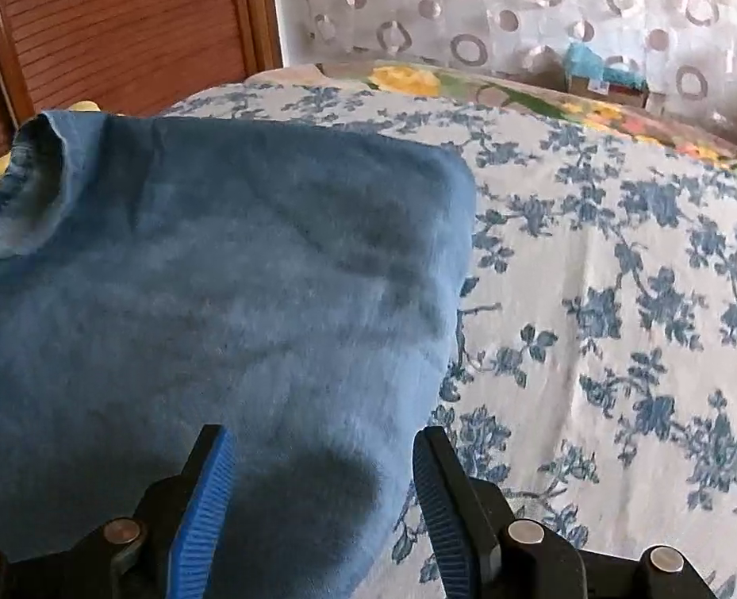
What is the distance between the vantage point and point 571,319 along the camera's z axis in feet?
0.790

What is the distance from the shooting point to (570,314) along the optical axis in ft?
0.800

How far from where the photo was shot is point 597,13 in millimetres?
1553

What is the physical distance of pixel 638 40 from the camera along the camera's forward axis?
154.1cm

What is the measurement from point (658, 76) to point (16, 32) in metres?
2.046

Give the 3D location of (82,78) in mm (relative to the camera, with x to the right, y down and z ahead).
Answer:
(-544, -443, 783)

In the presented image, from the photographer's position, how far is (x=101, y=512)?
132mm

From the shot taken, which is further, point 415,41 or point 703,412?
point 415,41

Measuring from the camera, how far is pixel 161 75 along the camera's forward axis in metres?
0.972

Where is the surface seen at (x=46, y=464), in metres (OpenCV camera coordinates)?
(-0.116, 0.060, 0.145)

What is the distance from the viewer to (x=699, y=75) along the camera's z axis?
1.478 meters

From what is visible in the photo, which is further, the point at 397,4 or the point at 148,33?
the point at 397,4

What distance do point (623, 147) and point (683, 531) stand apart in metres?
0.348

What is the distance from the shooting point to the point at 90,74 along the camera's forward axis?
2.615 ft

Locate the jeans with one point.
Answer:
(183, 315)

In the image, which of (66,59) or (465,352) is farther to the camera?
(66,59)

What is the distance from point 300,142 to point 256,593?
20.3cm

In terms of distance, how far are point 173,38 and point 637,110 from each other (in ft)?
4.055
